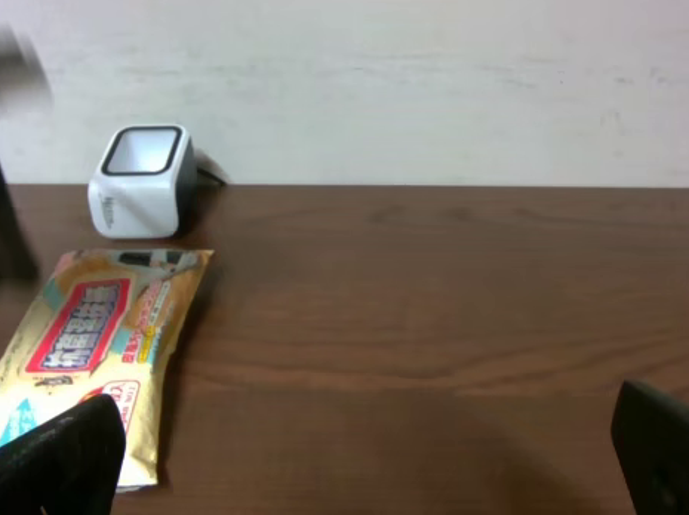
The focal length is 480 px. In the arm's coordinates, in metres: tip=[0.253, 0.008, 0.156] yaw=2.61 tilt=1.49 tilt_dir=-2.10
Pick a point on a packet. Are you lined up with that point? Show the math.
Packet: at (83, 349)
Spot straight below the gripper: below the picture
Gap right in the picture: about -0.177 m
Gap up in the picture: about 0.169 m
Picture right, in the arm's axes = (cos(yaw), sin(yaw)) = (cos(2.61), sin(2.61)) = (-0.862, 0.507)
Picture up, in the arm's axes = (-sin(yaw), cos(yaw)) = (-0.507, -0.862)
Move = gap right * picture right + gap up * picture up = -0.177 * (-0.862, 0.507) + 0.169 * (-0.507, -0.862) = (0.067, -0.235) m
Goal = tip + move = (0.253, 0.008) + (0.067, -0.235) = (0.320, -0.227) m
Distance to move = sqrt(0.067^2 + (-0.235)^2) = 0.244 m
Lined up (within 0.02 m)? 0.244 >= 0.02, so no
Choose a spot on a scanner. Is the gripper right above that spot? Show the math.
Scanner: at (142, 178)
Spot straight below the gripper: below the picture
Gap right in the picture: about -0.215 m
Gap up in the picture: about 0.382 m
Picture right, in the arm's axes = (cos(yaw), sin(yaw)) = (cos(2.61), sin(2.61)) = (-0.862, 0.507)
Picture up, in the arm's axes = (-sin(yaw), cos(yaw)) = (-0.507, -0.862)
Move = gap right * picture right + gap up * picture up = -0.215 * (-0.862, 0.507) + 0.382 * (-0.507, -0.862) = (-0.008, -0.438) m
Goal = tip + move = (0.253, 0.008) + (-0.008, -0.438) = (0.245, -0.430) m
Distance to move = sqrt((-0.008)^2 + (-0.438)^2) = 0.438 m
Lined up (within 0.02 m)? 0.438 >= 0.02, so no
